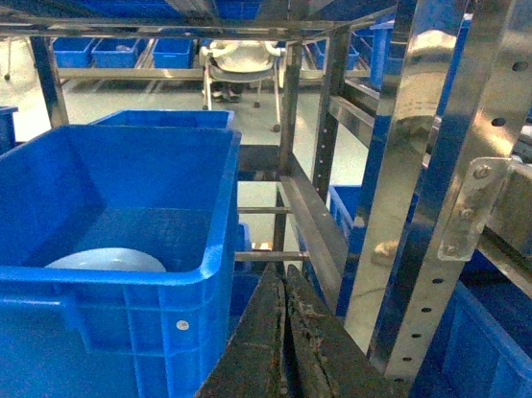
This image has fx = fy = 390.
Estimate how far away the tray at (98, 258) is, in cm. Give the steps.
Physical size ≈ 14.0 cm
Opposite edges: (63, 257), (159, 260)
Apparent size = √((159 − 63)² + (260 − 257)²) = 96 px
Distance = focal length × physical size / apparent size = 390 × 14.0 / 96 = 56.9 cm
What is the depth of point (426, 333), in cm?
50.2
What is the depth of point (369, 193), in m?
0.39
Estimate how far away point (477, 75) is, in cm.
33.3
